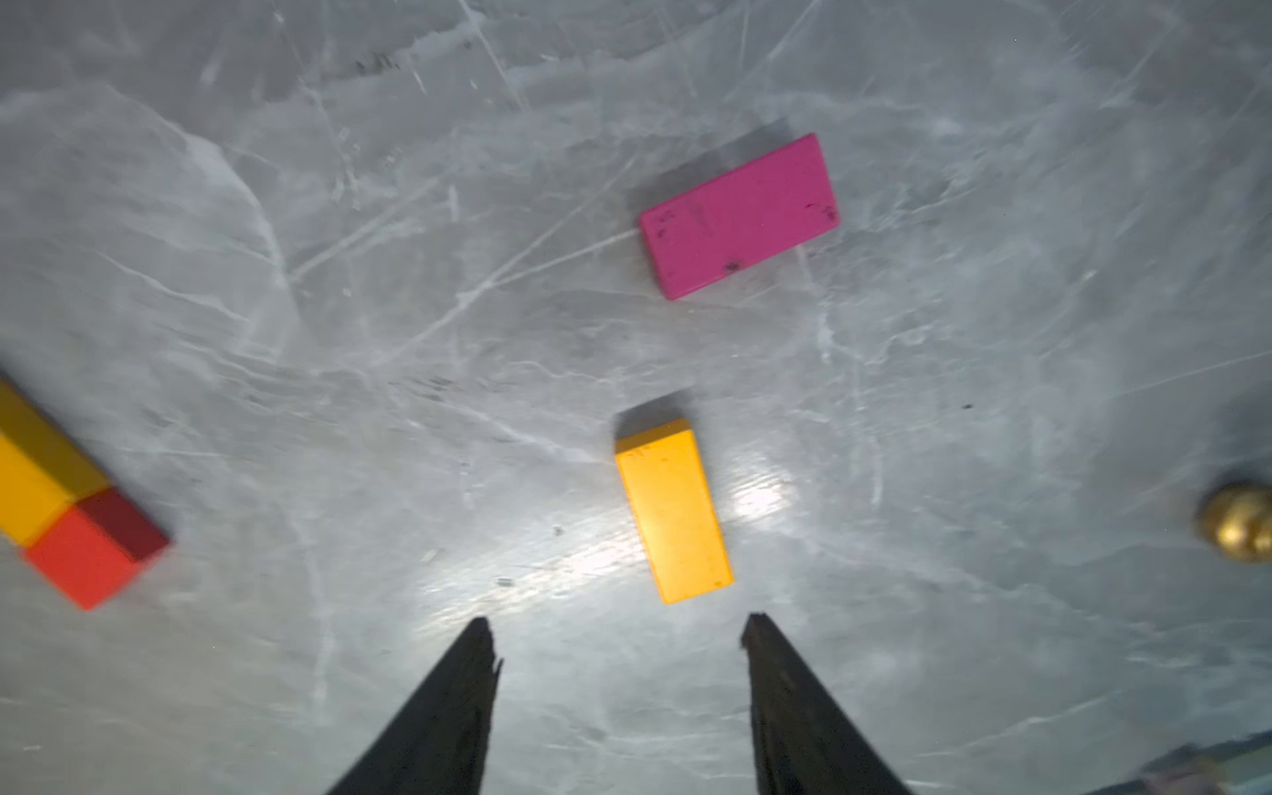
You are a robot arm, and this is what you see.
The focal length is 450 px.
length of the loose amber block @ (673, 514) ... 6.2 centimeters
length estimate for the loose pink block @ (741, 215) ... 6.2 centimeters
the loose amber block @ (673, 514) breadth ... 2.9 centimeters
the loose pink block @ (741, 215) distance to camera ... 14.4 centimeters
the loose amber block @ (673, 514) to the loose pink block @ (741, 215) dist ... 9.9 centimeters
